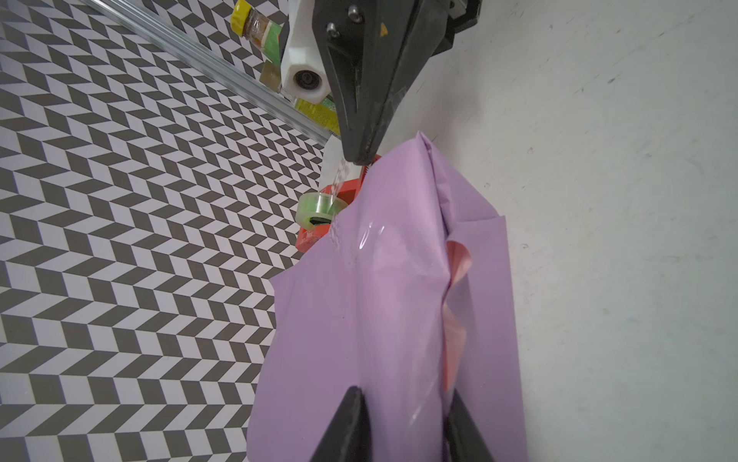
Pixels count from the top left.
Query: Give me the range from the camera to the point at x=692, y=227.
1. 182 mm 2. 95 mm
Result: 2
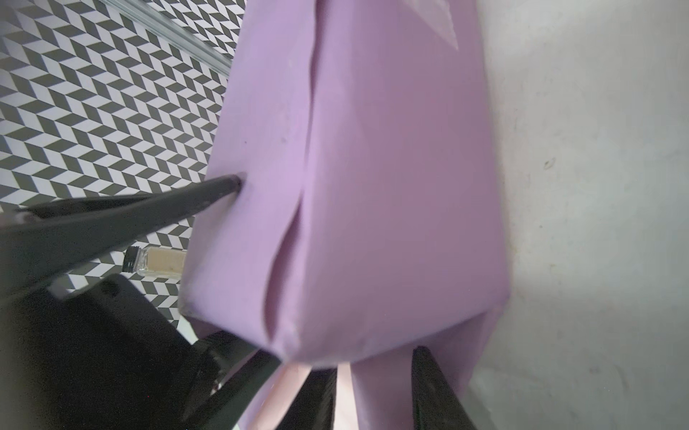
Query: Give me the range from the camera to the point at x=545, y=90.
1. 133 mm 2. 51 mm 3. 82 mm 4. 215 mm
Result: 3
